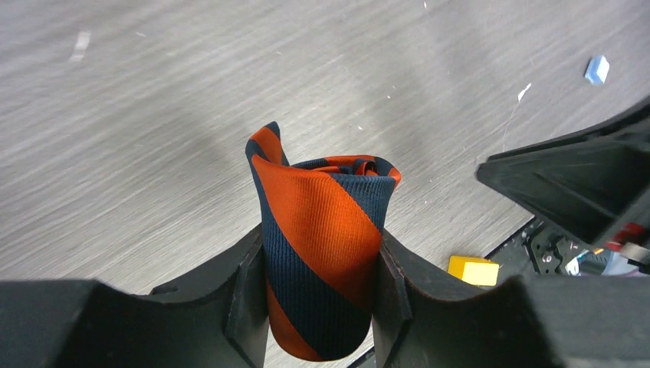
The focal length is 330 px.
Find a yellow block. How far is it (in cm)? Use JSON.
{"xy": [474, 270], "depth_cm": 36.8}
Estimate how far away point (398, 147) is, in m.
0.345
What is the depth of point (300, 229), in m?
0.103
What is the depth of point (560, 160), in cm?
19.9
